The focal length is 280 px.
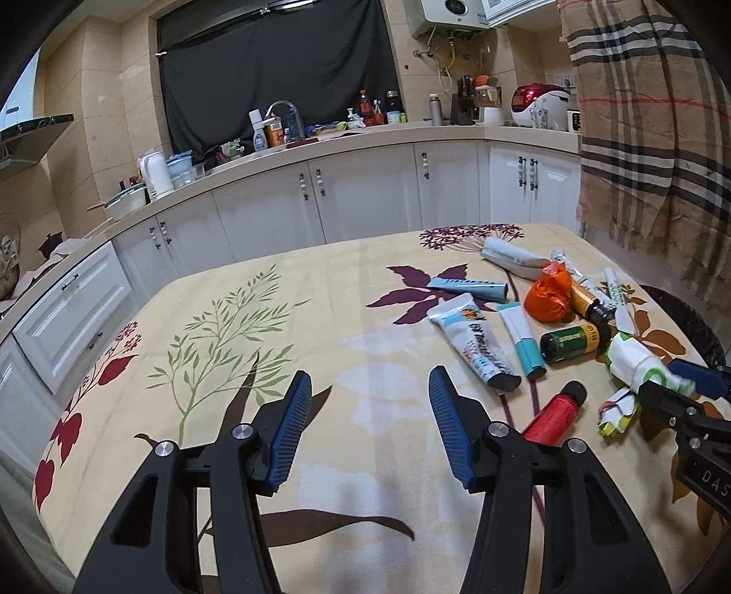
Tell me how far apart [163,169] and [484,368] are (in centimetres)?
163.6

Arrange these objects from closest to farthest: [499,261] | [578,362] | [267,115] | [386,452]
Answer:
[386,452] → [578,362] → [499,261] → [267,115]

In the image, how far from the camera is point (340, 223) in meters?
1.17

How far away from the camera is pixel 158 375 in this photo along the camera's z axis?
0.24 meters

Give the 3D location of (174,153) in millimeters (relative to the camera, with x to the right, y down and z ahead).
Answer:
(-1310, -1027, 1327)

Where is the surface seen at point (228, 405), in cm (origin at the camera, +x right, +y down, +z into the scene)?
(-11.6, 8.2, 20.0)

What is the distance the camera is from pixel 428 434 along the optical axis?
0.16 m

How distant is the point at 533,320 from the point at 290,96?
69.51 inches

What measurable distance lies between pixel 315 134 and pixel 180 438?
1651mm

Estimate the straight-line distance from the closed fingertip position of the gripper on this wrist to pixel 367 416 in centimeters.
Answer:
6.4

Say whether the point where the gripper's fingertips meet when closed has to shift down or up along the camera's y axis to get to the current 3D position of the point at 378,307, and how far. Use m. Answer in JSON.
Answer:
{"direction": "up", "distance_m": 0.034}

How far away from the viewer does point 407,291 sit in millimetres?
298

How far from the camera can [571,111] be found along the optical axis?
69.5 cm

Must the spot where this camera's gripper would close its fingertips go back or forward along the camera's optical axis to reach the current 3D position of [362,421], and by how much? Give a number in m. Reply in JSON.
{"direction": "forward", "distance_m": 0.047}

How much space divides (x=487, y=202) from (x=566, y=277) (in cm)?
113.1

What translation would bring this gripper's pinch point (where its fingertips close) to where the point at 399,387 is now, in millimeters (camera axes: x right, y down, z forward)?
(22, 24, 68)

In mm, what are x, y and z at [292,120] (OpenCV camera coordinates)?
(-440, -1063, 1299)

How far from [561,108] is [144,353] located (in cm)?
145.8

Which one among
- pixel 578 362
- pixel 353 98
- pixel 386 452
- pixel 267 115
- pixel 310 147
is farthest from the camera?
pixel 353 98

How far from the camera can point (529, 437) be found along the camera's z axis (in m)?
0.12

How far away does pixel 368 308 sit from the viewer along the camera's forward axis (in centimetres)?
28.4

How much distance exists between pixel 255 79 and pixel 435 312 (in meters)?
1.84

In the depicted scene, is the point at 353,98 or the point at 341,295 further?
the point at 353,98

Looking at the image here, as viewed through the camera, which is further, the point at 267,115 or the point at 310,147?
the point at 267,115

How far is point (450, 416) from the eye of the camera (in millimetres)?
88

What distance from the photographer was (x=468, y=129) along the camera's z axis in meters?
0.97

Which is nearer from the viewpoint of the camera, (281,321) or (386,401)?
(386,401)
